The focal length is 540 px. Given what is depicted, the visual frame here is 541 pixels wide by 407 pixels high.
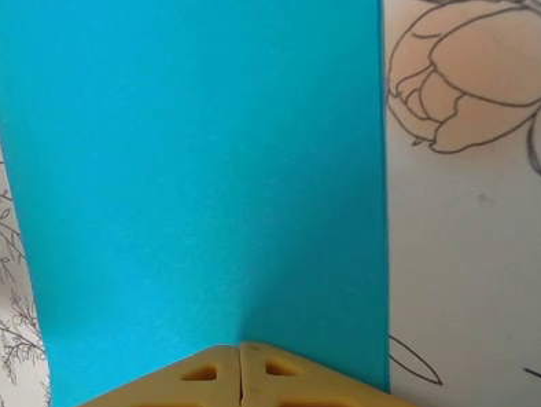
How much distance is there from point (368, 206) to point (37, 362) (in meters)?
0.125

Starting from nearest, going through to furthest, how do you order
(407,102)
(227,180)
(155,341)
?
1. (407,102)
2. (227,180)
3. (155,341)

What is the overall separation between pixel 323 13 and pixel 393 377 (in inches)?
1.94

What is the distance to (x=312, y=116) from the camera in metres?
0.071

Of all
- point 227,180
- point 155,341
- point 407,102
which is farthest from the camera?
point 155,341

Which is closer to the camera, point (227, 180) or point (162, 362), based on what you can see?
point (227, 180)

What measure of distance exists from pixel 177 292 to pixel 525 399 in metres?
0.059

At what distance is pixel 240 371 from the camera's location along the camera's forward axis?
3.19 inches

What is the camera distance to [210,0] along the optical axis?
0.076 metres

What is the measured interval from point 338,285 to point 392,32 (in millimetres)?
35

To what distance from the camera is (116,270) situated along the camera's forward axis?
0.112m

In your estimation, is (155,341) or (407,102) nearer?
(407,102)

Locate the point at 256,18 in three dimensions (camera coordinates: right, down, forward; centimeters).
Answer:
(-0.2, -2.5, 7.2)

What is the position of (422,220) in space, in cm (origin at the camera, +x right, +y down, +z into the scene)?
(1.8, 0.2, 6.6)

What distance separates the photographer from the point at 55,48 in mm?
103

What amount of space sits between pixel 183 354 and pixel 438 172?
2.54 inches

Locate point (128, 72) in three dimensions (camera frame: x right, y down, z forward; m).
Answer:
(-0.025, -0.023, 0.091)

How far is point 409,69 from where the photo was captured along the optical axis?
0.201ft

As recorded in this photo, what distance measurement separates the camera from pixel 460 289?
0.217ft

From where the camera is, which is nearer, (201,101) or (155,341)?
(201,101)

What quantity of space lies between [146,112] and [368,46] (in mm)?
43

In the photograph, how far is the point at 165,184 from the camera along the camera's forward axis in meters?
0.094

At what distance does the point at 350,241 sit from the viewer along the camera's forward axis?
2.89 inches
